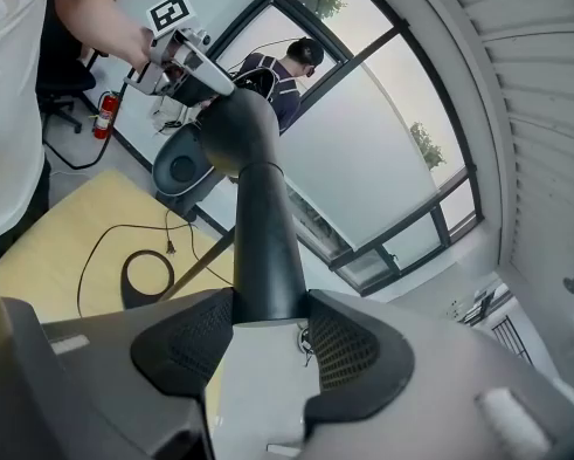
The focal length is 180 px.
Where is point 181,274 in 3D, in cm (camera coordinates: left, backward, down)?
(30.9, -47.0, 14.1)

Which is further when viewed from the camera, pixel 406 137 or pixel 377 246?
pixel 377 246

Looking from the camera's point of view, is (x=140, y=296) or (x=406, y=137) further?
(x=406, y=137)

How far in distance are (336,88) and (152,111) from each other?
5.225 ft

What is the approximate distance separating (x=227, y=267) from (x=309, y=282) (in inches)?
65.37

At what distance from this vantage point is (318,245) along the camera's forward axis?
224.5cm

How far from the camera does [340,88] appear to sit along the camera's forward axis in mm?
1180

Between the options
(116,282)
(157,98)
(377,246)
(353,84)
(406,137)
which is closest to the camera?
(116,282)

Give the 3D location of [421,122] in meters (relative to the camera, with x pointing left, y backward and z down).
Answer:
(-1.345, -1.308, -0.989)

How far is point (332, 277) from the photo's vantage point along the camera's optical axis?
2274mm

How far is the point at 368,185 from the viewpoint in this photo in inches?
66.97

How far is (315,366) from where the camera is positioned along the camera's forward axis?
165.9 cm

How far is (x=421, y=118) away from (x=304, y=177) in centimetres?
132.3

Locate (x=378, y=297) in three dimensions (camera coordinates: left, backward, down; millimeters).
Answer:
(-1372, -2492, 1039)

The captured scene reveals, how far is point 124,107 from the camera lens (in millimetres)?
953

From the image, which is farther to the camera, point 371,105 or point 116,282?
point 371,105

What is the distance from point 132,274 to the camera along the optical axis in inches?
13.86

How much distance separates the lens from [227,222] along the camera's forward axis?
1.640 meters

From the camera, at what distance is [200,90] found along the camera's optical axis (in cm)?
20.7

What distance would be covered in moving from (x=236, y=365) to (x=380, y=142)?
87.20 inches

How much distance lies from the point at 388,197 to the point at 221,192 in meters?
1.721

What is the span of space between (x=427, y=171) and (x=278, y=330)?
2.221 metres

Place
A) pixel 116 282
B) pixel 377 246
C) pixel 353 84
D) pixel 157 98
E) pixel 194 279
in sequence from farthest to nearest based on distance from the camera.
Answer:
pixel 377 246
pixel 353 84
pixel 157 98
pixel 194 279
pixel 116 282
